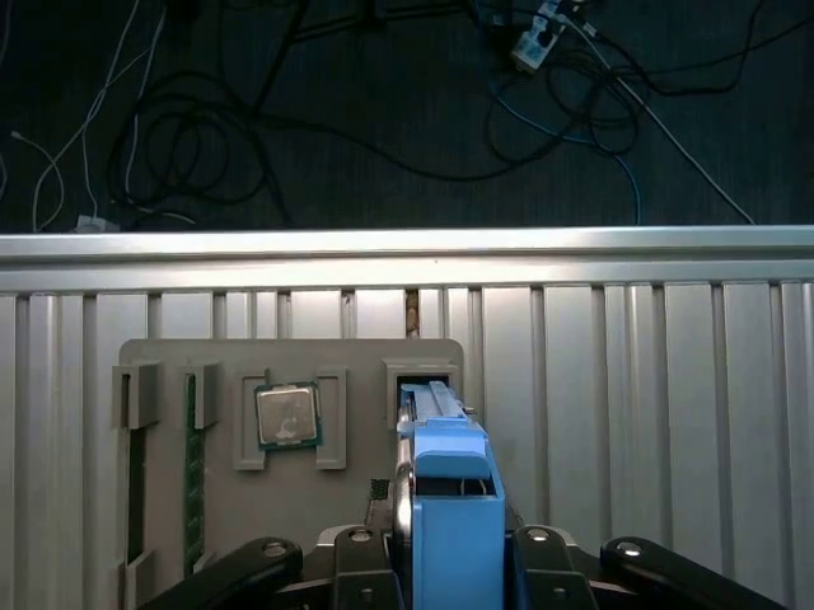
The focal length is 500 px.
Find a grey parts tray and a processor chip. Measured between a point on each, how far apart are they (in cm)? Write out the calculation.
Grey parts tray: at (207, 492), depth ~ 29.8 cm
Processor chip: at (286, 407), depth ~ 28.9 cm
Difference in the image plane ~ 7.2 cm
Depth difference = 29.8 - 28.9 = 0.9 cm
Distance = sqrt(difference in the image plane**2 + depth difference**2) = sqrt(7.2**2 + 0.9**2) = 7.3 cm
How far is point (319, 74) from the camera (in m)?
1.181
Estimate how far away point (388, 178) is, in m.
1.178
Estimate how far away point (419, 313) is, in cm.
31.8
